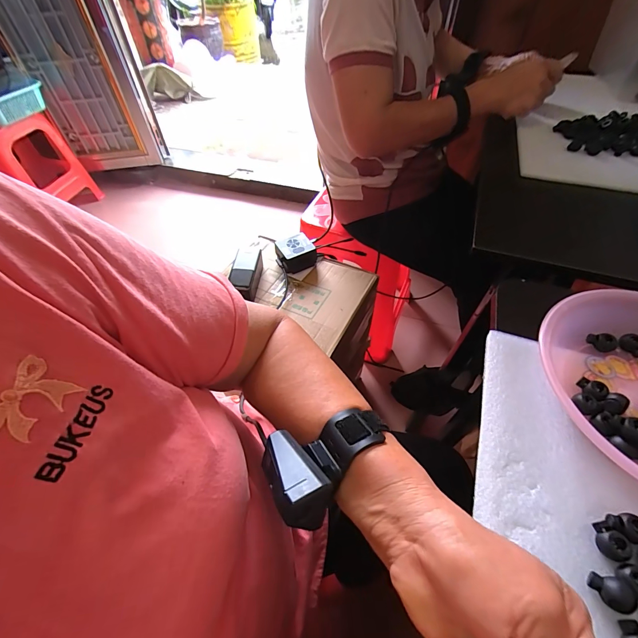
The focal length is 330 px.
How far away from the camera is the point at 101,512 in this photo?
15.9cm

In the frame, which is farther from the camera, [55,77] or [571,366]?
[55,77]

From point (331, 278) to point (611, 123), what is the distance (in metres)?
0.570

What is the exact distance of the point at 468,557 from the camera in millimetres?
170

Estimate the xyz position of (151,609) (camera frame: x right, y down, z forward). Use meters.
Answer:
(-0.084, 0.146, 0.165)

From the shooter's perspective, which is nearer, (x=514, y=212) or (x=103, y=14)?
(x=514, y=212)

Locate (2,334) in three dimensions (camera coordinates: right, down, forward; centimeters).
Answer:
(-13.8, 0.7, 14.4)

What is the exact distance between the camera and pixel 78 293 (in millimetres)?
171

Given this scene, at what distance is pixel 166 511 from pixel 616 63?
3.881 ft

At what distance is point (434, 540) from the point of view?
18.2cm

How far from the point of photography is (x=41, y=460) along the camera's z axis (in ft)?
0.480

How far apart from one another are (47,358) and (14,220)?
6.9cm

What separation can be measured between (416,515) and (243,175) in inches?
74.38

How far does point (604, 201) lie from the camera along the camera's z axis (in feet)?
1.675

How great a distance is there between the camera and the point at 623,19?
2.348 ft

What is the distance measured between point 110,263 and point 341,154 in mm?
646

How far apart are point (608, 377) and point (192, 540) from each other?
35.4 centimetres

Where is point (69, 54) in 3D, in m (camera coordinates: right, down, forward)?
(-1.043, -1.105, 1.377)

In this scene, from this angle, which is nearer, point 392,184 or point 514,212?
point 514,212

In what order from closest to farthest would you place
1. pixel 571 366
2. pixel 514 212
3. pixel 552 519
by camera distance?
pixel 552 519 → pixel 571 366 → pixel 514 212

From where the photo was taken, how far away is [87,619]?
0.150 metres

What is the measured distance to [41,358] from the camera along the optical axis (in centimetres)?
15.3

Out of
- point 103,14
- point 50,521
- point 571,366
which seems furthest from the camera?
point 103,14
